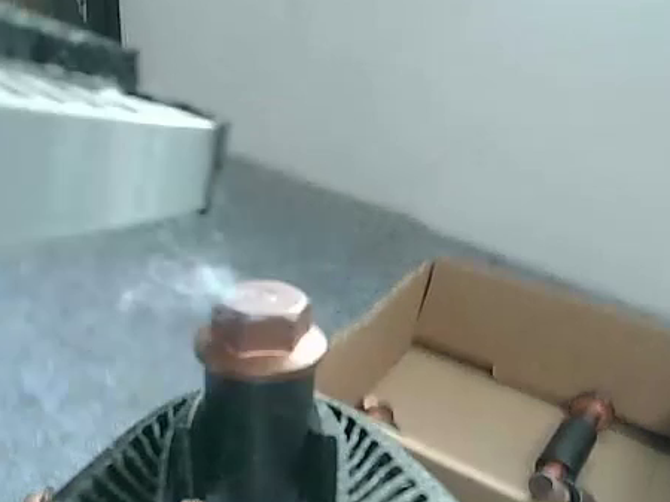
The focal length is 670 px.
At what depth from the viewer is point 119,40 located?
0.73 metres

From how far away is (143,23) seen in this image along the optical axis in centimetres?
70.4

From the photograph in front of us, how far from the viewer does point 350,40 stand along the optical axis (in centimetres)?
55.3

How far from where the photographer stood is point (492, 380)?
370mm

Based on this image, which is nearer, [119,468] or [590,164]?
[119,468]

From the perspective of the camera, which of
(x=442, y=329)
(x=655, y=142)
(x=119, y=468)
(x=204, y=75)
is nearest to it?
(x=119, y=468)

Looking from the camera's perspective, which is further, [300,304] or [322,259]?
[322,259]

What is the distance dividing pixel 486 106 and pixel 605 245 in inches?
5.06

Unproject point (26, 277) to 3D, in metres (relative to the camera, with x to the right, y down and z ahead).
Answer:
(-0.201, 0.017, 0.427)

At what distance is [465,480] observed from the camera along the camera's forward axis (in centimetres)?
23.7

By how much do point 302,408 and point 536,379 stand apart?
280 millimetres

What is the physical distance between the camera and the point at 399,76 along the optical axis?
53.5cm

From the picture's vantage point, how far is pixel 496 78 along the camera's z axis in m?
0.49

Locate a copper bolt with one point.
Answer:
(261, 332)

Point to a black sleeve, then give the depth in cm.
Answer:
(250, 461), 10.6 cm

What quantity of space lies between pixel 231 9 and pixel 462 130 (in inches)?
10.07

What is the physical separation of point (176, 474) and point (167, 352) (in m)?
0.28

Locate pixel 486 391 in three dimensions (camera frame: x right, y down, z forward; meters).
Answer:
(0.081, 0.075, 0.361)

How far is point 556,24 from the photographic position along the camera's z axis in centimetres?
45.3
